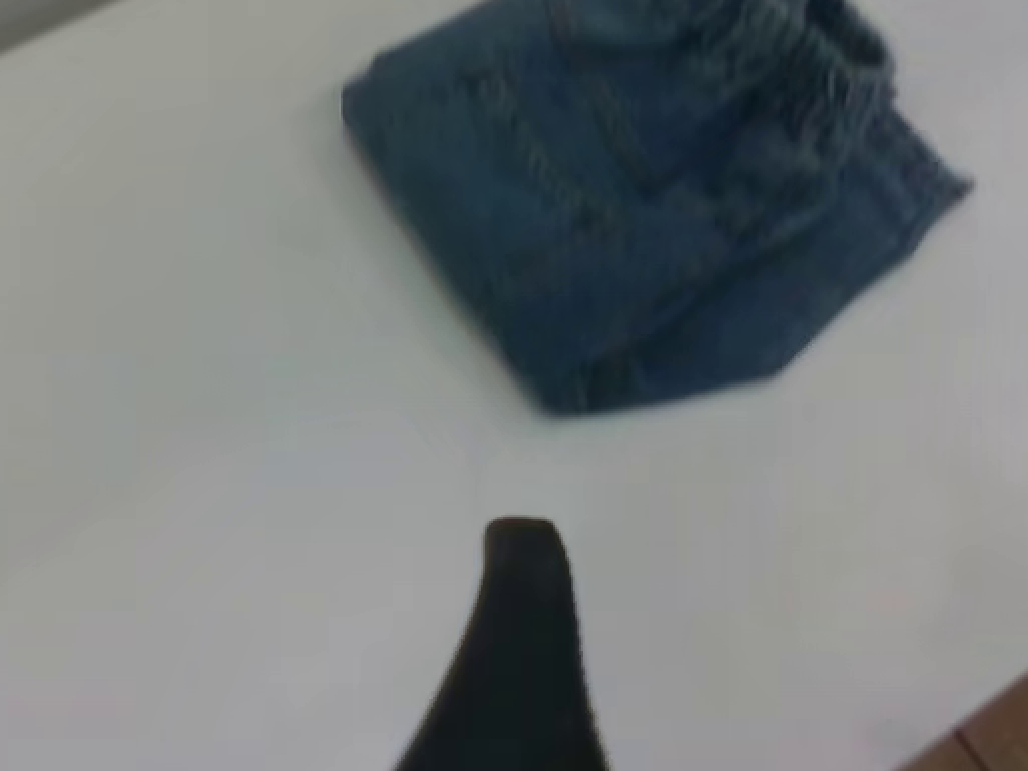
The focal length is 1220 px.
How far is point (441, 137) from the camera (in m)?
0.636
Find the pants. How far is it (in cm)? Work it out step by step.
Position in the image: (634, 163)
Endpoints: (451, 290), (879, 33)
Span in pixels = √((879 - 451)² + (290 - 33)²) = 499 px
Real span ≈ 25.0 cm
Distance from the camera = focal length · real span / span in pixels = 1220 · 25.0 / 499 = 61.1 cm
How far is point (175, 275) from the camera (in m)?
0.657
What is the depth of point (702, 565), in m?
0.594
